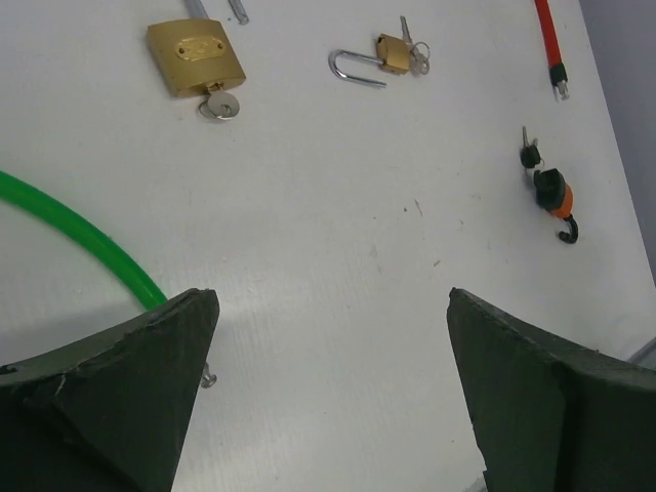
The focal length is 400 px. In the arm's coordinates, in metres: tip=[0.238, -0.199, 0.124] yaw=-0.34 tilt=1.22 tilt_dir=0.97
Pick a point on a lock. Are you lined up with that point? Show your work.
Lock: at (192, 51)
Spot straight below the gripper: (224, 318)
Gap right in the image ≈ -0.040 m
Gap up in the image ≈ 0.150 m
Image right, in the arm's axes = (cos(yaw), sin(yaw)) = (cos(-0.34), sin(-0.34)) = (0.943, -0.333)
Image up, in the arm's axes = (-sin(yaw), cos(yaw)) = (0.333, 0.943)
Move = gap right · image right + gap up · image up = -0.040 · (0.943, -0.333) + 0.150 · (0.333, 0.943) = (0.012, 0.155) m
Target = tip + move = (0.238, -0.199) + (0.012, 0.155) = (0.250, -0.044) m
Distance to move = √(0.012² + 0.155²) = 0.155 m
Lined up (within 0.02 m)? 0.155 ≥ 0.02, so no
